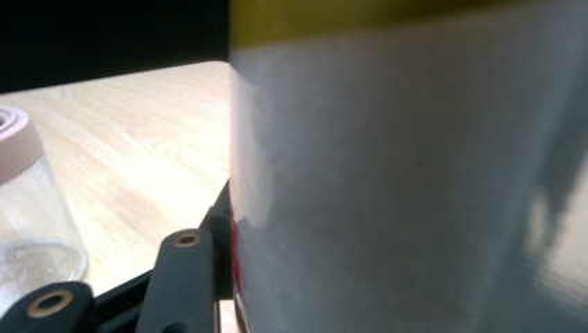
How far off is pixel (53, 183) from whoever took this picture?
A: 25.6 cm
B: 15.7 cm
B
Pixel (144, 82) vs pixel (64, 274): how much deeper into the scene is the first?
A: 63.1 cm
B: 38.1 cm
B
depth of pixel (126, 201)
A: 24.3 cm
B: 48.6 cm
A
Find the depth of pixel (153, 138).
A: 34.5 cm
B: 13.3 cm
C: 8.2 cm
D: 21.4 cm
A
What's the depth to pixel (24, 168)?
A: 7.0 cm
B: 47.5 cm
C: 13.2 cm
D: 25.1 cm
C
